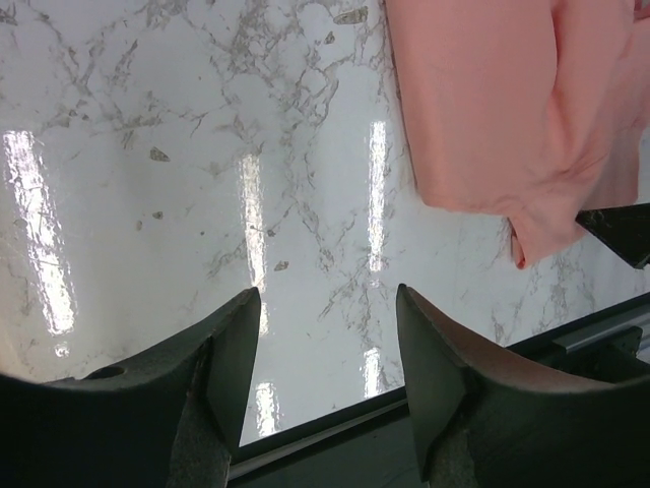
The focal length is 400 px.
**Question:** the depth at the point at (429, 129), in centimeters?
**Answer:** Looking through the camera, the point at (429, 129) is about 28.5 cm away.

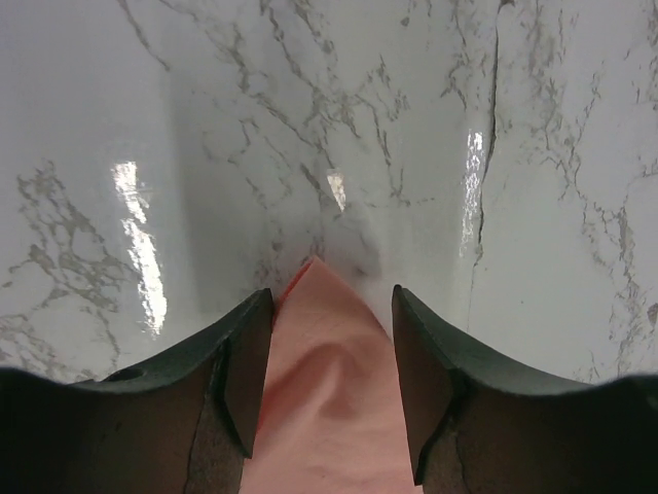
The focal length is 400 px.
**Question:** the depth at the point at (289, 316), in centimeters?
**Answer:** Looking through the camera, the point at (289, 316) is about 15.2 cm away.

